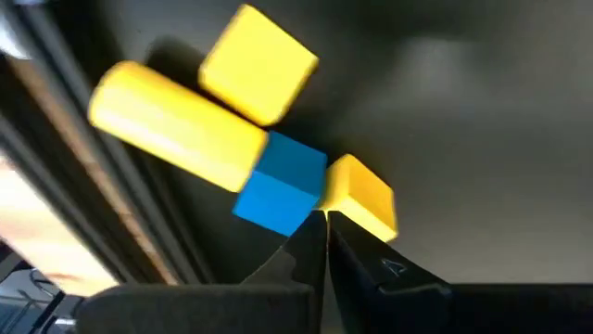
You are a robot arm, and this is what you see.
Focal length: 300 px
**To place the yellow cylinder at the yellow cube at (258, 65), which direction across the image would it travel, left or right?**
Right.

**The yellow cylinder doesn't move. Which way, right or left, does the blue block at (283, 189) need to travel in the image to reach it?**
Left.

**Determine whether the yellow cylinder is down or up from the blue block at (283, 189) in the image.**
Up.

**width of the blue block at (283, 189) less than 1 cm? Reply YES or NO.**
NO.

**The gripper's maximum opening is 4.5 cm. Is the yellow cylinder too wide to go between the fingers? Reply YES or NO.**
NO.

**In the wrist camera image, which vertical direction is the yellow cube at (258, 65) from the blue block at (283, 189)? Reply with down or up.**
Up.

